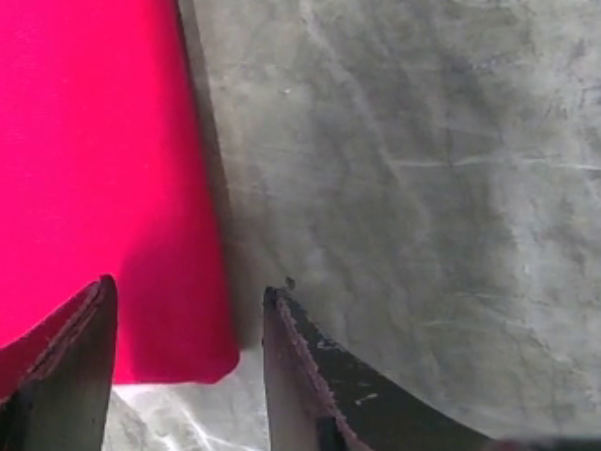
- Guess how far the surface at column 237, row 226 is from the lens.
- Roughly 15.3 centimeters.
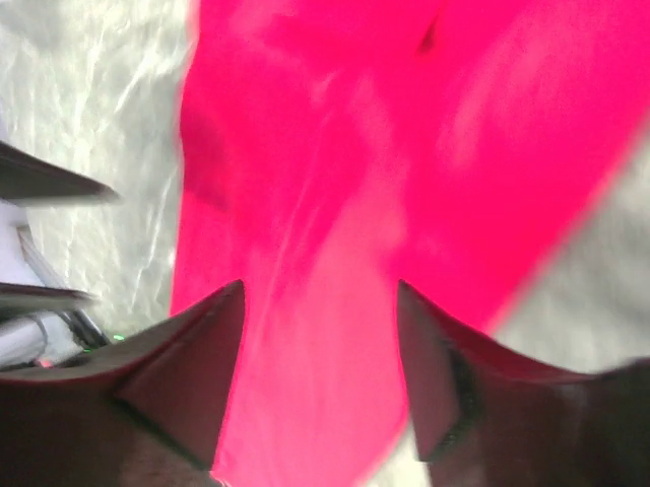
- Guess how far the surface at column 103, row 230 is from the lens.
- Roughly 43.3 centimeters.
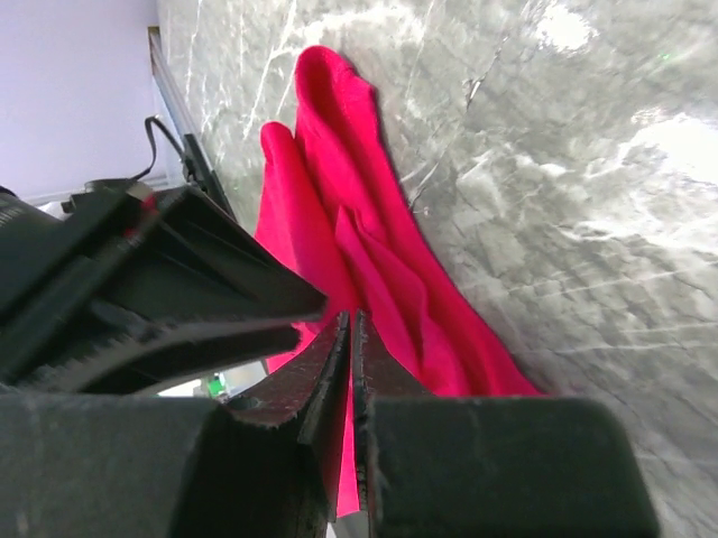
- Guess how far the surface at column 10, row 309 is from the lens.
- Roughly 13.0 centimeters.
